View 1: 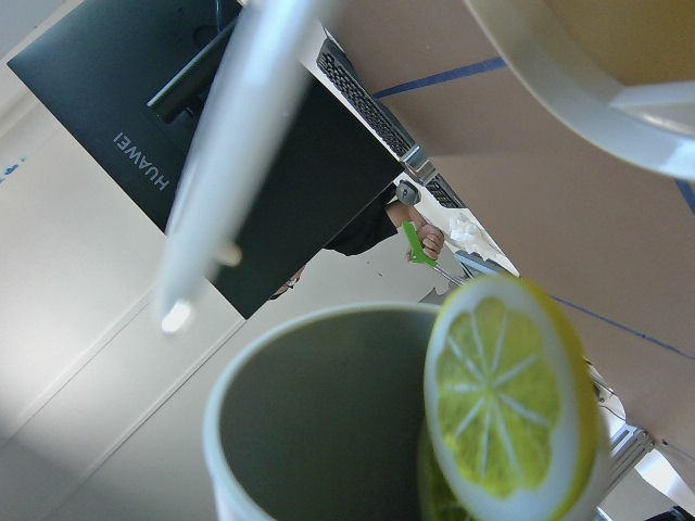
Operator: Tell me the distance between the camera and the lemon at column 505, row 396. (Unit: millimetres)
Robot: 116 mm.
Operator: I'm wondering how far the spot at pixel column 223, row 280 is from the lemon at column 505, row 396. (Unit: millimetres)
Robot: 626 mm.
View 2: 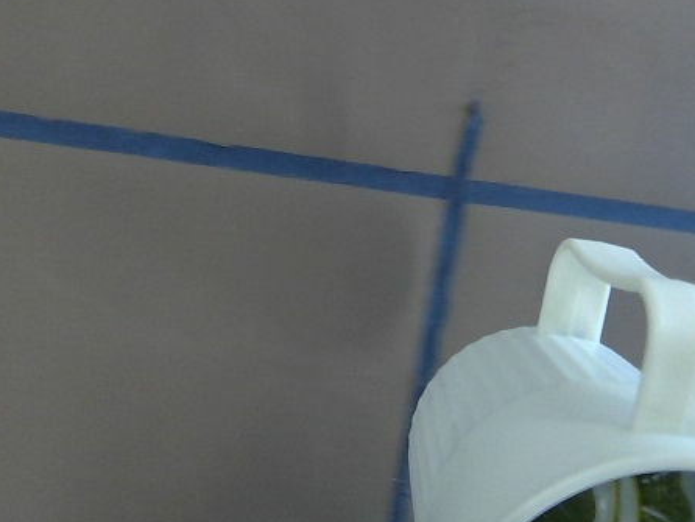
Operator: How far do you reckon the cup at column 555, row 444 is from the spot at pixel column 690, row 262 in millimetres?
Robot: 205 mm.
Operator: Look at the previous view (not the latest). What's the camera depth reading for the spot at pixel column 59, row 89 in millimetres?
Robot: 722 mm.
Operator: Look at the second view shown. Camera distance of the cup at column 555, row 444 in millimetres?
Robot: 150 mm.
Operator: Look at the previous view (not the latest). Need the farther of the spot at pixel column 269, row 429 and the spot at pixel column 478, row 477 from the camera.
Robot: The spot at pixel column 269, row 429.
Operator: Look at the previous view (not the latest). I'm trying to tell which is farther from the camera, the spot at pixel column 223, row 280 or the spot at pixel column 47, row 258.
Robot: The spot at pixel column 47, row 258.
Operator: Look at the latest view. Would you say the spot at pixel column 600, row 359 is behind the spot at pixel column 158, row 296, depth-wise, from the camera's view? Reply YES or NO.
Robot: NO.
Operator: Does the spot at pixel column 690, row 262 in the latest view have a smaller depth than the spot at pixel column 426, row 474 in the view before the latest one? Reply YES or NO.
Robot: NO.
